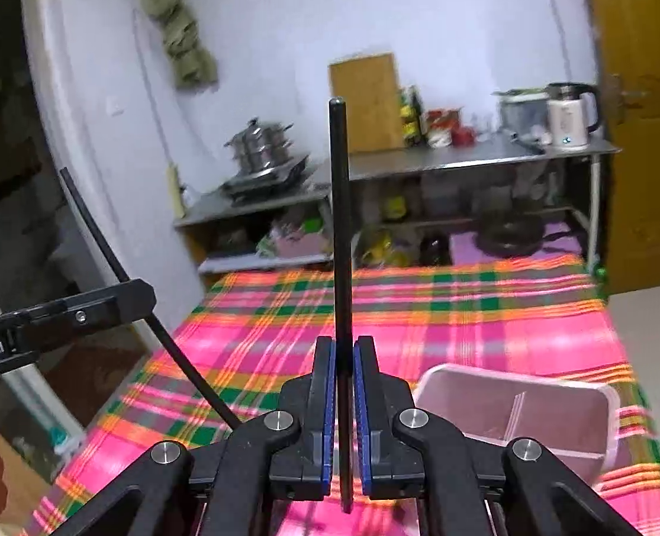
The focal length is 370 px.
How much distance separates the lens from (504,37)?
1214mm

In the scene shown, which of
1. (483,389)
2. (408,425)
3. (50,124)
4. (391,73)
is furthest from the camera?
(391,73)

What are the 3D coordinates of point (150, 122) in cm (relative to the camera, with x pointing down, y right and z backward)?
(-62.2, -78.5, -135.6)

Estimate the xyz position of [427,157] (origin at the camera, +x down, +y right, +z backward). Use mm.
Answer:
(-413, 365, -1293)

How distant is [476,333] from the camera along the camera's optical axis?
1.537 feet

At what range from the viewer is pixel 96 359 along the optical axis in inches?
73.16

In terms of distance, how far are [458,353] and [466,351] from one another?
1.1 centimetres

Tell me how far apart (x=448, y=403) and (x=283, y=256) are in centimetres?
123.7

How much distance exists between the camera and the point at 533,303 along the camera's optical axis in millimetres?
486

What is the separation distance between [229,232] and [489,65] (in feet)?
4.620

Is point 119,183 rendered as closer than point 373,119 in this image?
Yes

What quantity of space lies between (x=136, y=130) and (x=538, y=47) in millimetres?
1768

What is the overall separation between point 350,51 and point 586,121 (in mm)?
1035

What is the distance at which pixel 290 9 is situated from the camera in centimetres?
137.4

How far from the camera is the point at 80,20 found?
0.929 meters

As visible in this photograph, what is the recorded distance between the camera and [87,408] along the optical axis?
149.9cm

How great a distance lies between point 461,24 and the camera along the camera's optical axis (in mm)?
1242

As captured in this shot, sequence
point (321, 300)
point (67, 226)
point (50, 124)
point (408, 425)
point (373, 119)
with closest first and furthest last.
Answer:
point (408, 425), point (321, 300), point (50, 124), point (373, 119), point (67, 226)

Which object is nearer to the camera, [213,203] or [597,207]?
[597,207]

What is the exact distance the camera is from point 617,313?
121.1 centimetres

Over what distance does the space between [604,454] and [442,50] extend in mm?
1604

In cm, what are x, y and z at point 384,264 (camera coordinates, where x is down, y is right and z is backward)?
(-1.4, 24.3, -162.1)

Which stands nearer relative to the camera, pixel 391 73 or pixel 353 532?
pixel 353 532
